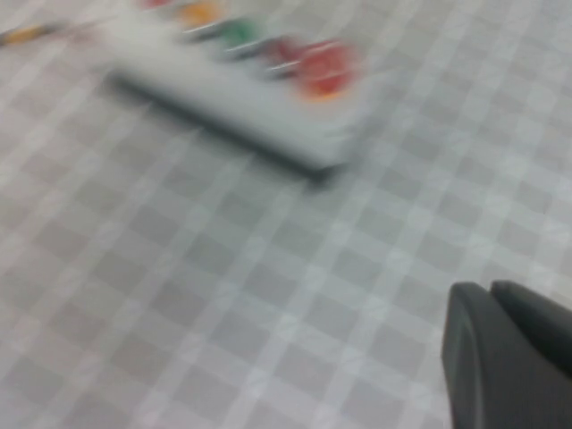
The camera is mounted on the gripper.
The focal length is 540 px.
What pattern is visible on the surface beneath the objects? A checked grid pattern
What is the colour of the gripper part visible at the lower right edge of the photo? It is black or dark grey.
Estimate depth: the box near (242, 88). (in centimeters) 36.7
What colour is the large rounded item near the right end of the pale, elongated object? The large rounded item is red.
